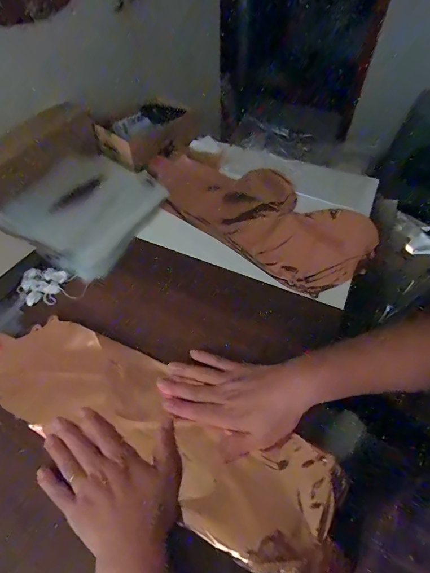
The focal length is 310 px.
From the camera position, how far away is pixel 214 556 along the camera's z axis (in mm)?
287

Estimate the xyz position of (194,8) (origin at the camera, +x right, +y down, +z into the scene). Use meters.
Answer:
(-0.031, -0.423, 0.479)

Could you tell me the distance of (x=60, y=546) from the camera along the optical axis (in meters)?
0.289

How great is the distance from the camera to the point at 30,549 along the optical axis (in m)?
0.290

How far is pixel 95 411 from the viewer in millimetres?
366

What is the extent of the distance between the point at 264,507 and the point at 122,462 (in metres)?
0.150

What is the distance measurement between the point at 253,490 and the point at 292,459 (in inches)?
1.99

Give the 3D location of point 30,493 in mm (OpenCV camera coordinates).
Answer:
(-184, 208, 315)

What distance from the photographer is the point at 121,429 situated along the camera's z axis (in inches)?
13.94

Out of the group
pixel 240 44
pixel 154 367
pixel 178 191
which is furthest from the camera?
pixel 178 191

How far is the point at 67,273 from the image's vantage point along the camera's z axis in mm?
485

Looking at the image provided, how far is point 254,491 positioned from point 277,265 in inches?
12.30

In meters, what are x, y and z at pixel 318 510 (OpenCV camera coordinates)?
(0.102, 0.221, 0.309)

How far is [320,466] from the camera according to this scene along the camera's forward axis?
0.329m

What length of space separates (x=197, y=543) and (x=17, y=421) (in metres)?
0.239

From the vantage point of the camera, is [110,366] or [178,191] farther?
[178,191]

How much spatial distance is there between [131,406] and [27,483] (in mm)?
121

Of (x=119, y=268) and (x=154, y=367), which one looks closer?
(x=154, y=367)

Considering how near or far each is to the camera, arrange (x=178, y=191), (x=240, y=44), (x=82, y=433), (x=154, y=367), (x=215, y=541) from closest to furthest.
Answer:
(x=215, y=541)
(x=82, y=433)
(x=154, y=367)
(x=240, y=44)
(x=178, y=191)

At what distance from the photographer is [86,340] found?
420 mm

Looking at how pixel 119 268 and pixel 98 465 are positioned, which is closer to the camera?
pixel 98 465

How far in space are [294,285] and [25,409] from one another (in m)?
0.391

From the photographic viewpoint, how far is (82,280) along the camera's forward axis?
1.579 feet
